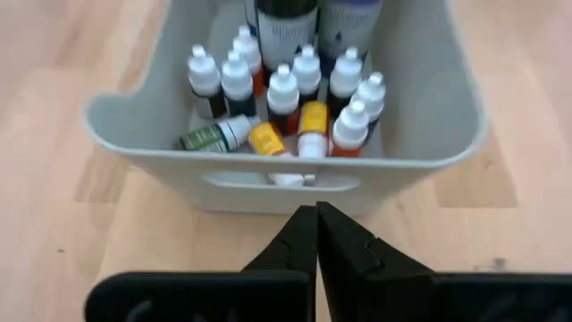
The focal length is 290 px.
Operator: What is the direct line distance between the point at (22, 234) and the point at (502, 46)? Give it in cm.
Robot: 34.6cm
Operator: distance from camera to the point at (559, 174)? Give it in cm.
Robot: 17.7cm
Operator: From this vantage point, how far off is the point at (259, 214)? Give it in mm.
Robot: 164mm
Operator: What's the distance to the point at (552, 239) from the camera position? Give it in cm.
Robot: 15.9cm
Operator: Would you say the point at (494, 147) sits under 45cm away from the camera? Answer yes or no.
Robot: yes
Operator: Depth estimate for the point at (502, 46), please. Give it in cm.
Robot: 22.7cm
